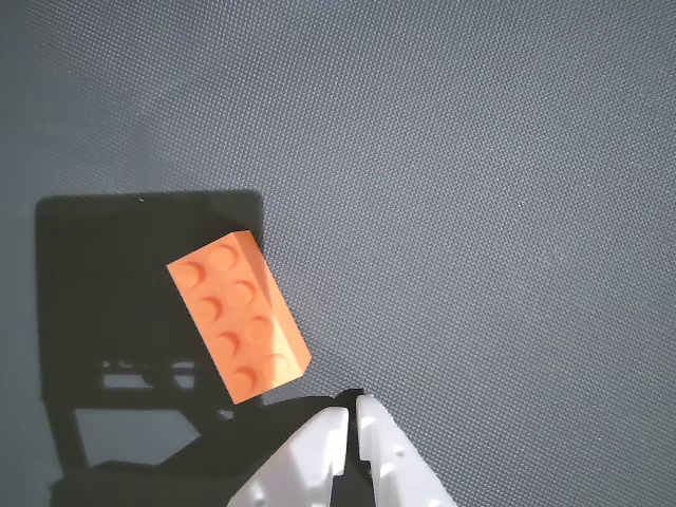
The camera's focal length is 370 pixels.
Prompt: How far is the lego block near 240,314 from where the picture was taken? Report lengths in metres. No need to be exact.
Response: Maybe 0.08 meters.

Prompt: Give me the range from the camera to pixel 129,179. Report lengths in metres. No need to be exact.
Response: That's 0.09 meters.

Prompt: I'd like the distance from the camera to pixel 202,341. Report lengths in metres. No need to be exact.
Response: I'd say 0.10 meters.

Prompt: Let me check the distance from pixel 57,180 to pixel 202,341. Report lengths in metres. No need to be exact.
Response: ~0.06 meters

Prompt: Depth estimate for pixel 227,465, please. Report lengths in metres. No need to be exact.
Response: The camera is 0.10 meters from pixel 227,465.

